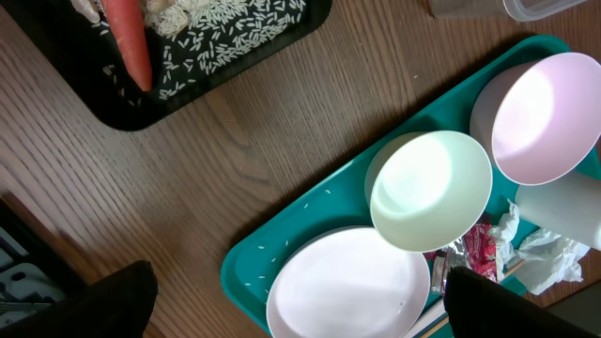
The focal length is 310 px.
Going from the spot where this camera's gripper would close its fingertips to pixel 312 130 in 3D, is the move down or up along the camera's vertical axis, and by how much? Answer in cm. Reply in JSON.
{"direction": "up", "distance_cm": 7.0}

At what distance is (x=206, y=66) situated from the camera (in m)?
0.244

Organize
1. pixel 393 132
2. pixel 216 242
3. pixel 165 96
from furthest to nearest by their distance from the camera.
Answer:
pixel 216 242
pixel 393 132
pixel 165 96

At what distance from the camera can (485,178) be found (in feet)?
0.914

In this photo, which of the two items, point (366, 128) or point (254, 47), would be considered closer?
point (254, 47)

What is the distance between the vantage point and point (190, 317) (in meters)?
0.328

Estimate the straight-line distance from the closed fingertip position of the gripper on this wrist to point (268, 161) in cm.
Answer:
19.6

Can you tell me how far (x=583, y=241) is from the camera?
293 millimetres

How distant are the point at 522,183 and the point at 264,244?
0.253 metres

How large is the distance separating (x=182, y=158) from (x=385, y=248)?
0.231 meters

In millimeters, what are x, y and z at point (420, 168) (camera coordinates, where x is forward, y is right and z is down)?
(308, 120, -1)

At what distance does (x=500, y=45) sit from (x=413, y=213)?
0.601 feet

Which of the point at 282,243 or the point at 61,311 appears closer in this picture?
the point at 61,311

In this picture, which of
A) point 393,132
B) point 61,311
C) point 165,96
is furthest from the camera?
point 393,132

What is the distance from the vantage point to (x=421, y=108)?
0.969ft

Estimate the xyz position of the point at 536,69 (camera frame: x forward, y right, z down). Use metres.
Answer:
(0.274, 0.214, -0.092)

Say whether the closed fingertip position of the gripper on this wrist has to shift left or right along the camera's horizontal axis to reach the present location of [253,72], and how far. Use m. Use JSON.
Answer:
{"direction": "left", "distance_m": 0.040}

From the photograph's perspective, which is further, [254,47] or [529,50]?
[529,50]

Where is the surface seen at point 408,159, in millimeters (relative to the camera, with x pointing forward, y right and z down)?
(302, 105, -10)

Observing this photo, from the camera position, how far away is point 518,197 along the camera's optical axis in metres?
0.344

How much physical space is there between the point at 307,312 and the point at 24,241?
278 mm

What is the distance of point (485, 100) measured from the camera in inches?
10.89

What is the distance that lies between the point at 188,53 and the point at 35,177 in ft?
0.543

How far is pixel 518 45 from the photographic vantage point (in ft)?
0.902

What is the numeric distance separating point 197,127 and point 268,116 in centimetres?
6.1

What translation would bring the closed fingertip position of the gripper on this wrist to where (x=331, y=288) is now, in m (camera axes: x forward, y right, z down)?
(0.248, 0.034, 0.101)

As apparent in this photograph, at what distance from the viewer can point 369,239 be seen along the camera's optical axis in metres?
0.330
